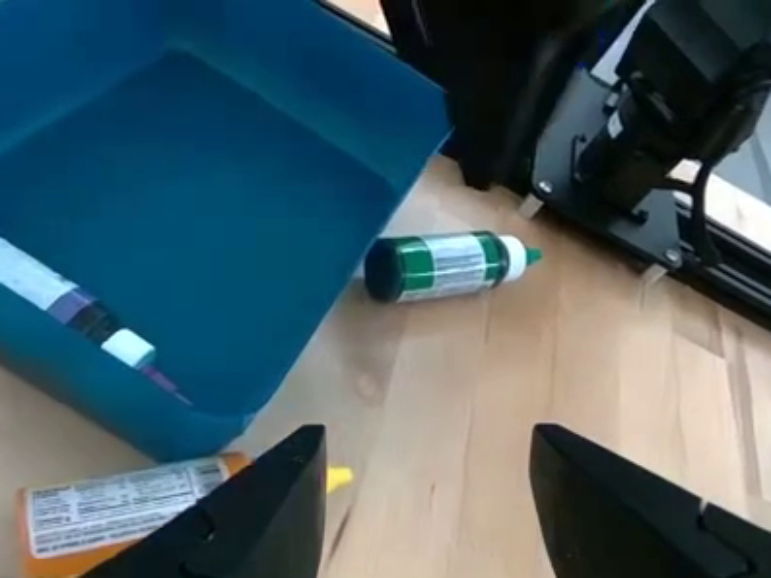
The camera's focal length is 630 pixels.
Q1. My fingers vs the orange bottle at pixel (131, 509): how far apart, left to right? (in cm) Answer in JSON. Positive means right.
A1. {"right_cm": -9.1}

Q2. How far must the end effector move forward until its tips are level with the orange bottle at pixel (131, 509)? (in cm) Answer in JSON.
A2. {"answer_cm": 7.6}

